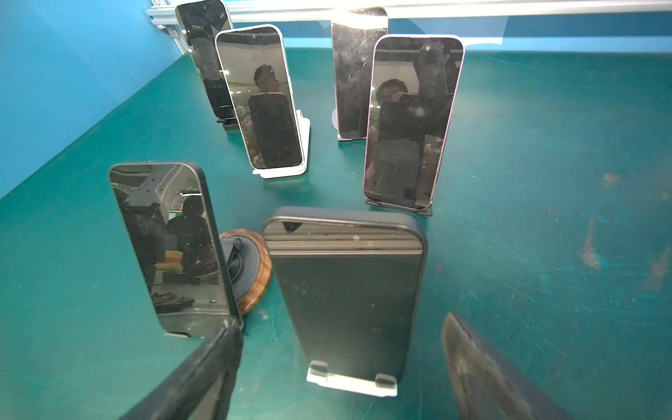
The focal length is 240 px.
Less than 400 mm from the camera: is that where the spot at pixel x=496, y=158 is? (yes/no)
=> Yes
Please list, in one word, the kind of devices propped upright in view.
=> Phones
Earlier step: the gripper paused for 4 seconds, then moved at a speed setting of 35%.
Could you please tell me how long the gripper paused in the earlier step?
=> The gripper paused for 4 seconds.
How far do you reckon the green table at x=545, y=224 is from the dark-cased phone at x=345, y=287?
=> That's roughly 241 mm.
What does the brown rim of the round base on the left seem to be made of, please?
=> The brown rim seems to be made of wood.
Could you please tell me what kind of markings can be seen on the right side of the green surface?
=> Scuffs and brownish stains
